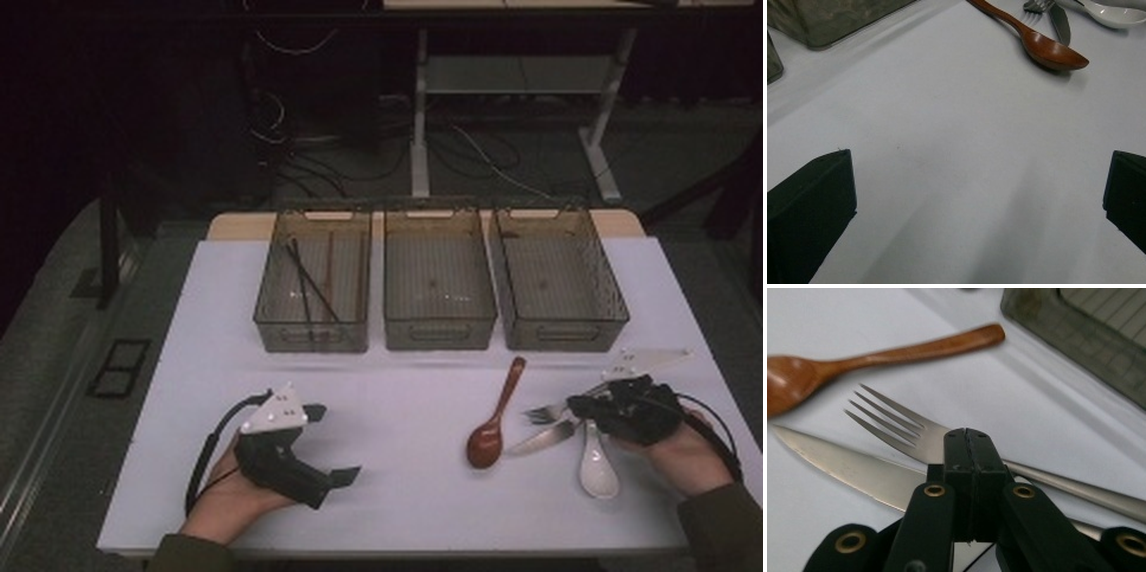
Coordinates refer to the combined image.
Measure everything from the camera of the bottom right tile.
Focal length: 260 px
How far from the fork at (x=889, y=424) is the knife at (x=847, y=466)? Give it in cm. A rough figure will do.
About 3 centimeters, straight-line.

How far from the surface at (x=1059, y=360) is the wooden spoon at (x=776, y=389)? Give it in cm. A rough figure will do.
About 17 centimeters, straight-line.

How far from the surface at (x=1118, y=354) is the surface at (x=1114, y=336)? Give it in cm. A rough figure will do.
About 1 centimeter, straight-line.

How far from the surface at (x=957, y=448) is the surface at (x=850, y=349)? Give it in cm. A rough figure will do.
About 12 centimeters, straight-line.

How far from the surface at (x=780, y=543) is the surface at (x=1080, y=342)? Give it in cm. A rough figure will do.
About 19 centimeters, straight-line.

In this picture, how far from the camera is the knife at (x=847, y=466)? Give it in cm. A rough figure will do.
That's 13 centimeters.

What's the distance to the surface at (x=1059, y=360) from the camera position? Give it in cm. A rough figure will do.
Looks like 17 centimeters.

